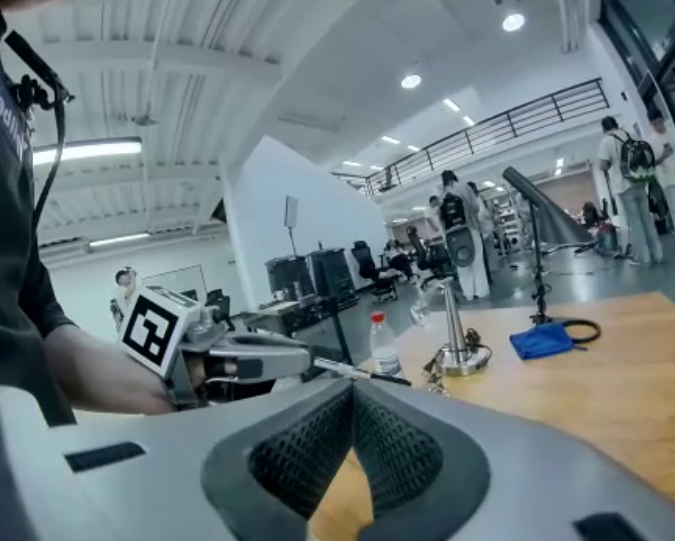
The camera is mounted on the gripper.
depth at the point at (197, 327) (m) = 0.22
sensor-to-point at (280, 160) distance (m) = 3.84
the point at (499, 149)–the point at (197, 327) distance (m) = 6.38
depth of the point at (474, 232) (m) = 2.31
